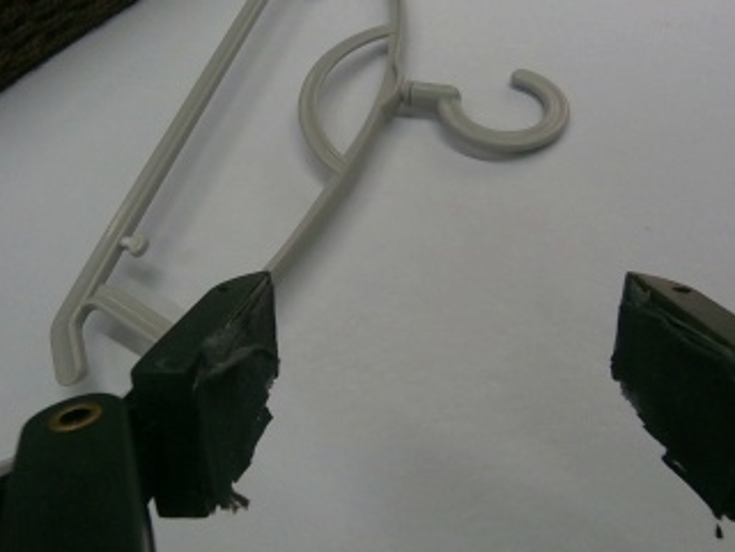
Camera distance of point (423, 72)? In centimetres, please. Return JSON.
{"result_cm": 27.6}
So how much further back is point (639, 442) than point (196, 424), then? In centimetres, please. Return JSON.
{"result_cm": 8.6}
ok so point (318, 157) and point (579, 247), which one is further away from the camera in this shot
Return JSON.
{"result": "point (318, 157)"}
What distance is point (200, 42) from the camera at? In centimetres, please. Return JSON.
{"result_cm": 32.4}
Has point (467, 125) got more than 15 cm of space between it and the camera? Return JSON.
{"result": true}
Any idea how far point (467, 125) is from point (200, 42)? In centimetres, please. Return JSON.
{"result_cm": 19.2}
